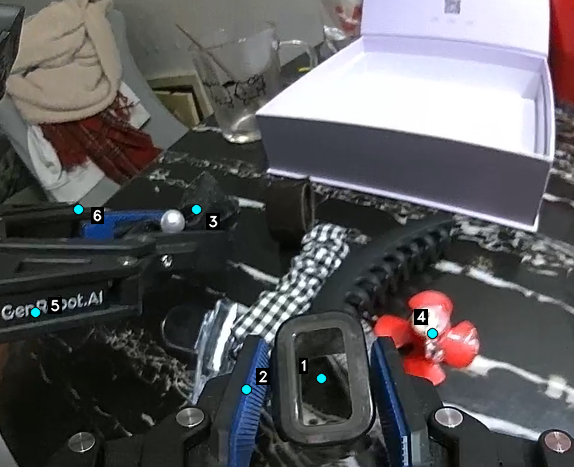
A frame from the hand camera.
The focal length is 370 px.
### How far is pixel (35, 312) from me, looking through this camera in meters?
0.088

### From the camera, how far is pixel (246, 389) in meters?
0.086

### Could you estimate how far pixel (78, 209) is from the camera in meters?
0.176

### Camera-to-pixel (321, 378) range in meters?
0.180

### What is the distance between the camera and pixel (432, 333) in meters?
0.156

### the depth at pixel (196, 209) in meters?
0.176

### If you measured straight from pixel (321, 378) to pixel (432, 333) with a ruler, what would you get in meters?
0.062

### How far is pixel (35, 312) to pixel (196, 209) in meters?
0.099

